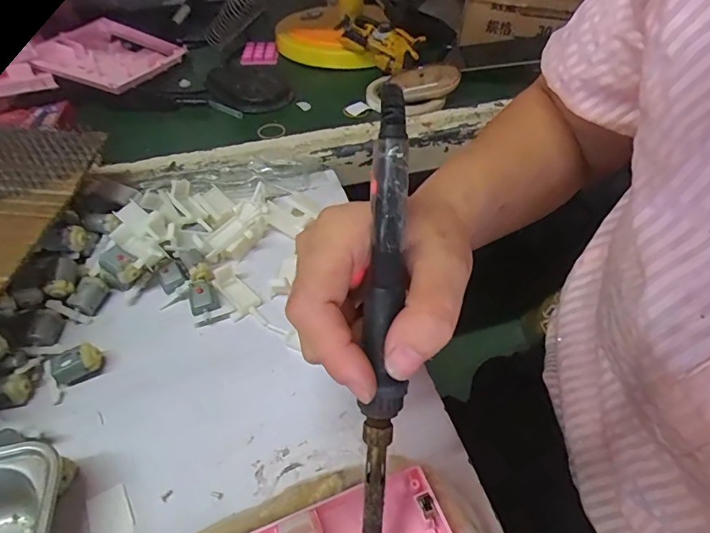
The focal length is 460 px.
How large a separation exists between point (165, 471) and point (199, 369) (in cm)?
6.7

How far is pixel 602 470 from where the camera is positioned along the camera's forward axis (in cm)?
28.7

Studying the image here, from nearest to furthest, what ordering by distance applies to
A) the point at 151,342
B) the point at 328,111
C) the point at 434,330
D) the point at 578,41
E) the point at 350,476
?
the point at 434,330, the point at 350,476, the point at 578,41, the point at 151,342, the point at 328,111

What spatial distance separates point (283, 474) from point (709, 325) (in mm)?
224

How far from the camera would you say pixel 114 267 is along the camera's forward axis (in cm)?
33.7

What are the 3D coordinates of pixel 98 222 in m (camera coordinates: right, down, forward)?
(-0.205, -0.035, 0.363)

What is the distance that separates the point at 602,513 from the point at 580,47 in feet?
0.927

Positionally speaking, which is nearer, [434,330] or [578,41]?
[434,330]

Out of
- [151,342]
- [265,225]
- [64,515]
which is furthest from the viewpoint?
[265,225]

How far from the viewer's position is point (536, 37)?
0.599 meters

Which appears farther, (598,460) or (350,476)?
(598,460)

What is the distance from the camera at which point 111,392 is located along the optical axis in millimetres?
297

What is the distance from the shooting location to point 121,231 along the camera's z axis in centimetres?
35.4

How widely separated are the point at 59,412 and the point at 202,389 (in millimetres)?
90

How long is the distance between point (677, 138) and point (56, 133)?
0.427 m

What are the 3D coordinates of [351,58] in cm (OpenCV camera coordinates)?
(-0.5, -28.2, 61.9)

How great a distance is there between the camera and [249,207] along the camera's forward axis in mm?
387

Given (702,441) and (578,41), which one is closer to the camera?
(702,441)

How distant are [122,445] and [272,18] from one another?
658 mm

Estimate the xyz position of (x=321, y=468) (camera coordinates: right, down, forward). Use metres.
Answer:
(-0.020, 0.117, 0.266)

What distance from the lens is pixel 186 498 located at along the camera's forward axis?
0.836 feet

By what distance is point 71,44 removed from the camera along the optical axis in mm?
560

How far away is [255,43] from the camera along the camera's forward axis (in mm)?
651
